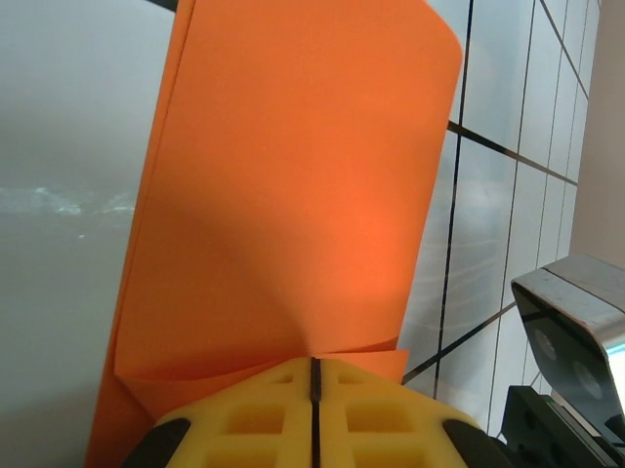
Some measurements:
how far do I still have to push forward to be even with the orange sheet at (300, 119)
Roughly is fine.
23 millimetres along the approach axis.
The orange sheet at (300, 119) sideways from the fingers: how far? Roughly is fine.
Maybe 4 millimetres to the left.
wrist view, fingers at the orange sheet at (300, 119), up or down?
Move up in the image.
